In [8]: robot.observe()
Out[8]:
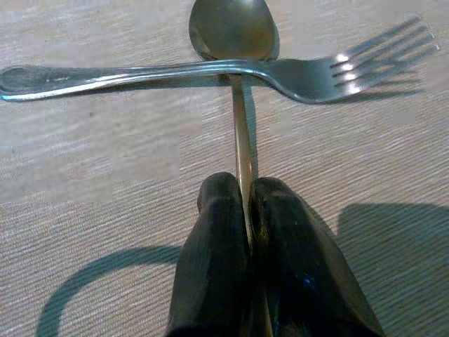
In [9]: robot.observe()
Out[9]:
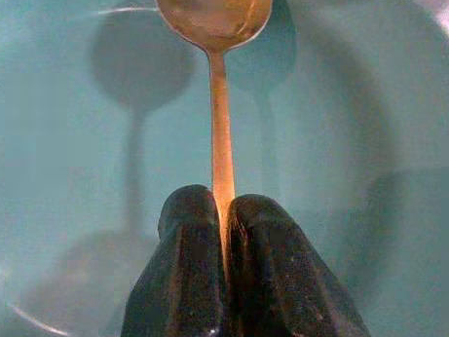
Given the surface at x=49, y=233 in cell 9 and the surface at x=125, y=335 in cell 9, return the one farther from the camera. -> Farther: the surface at x=49, y=233 in cell 9
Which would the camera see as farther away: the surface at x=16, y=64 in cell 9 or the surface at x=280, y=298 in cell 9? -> The surface at x=16, y=64 in cell 9 lies farther out.
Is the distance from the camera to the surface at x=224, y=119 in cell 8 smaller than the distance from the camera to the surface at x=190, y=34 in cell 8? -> yes
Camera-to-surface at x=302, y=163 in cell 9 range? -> It's about 13.1 cm away.
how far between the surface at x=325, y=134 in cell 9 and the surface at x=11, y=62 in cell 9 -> Best guess: 11.9 cm.
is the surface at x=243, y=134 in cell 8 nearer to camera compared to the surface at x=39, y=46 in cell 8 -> yes
